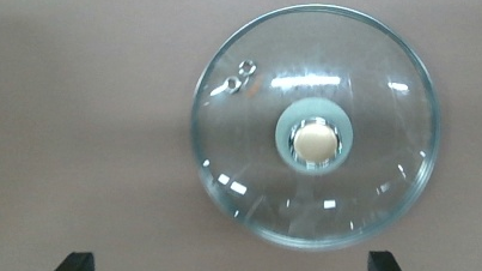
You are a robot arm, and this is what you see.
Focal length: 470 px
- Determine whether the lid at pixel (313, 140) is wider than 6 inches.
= yes
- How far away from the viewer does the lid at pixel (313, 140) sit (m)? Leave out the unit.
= 0.408
